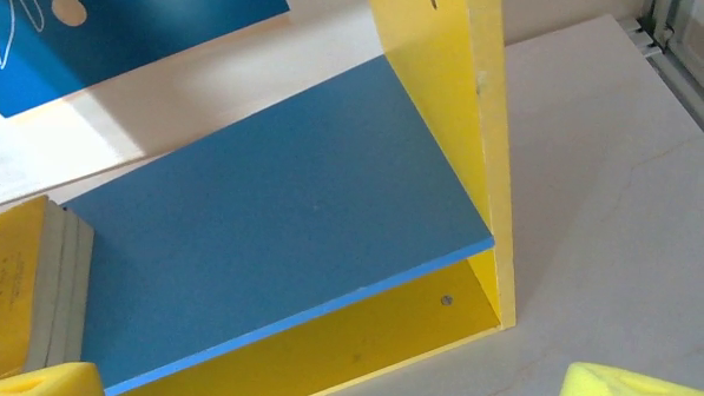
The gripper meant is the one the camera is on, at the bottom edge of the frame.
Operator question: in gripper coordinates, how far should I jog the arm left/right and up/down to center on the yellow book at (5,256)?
left 9.0 inches; down 3.7 inches

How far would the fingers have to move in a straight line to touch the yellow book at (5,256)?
12.6 inches

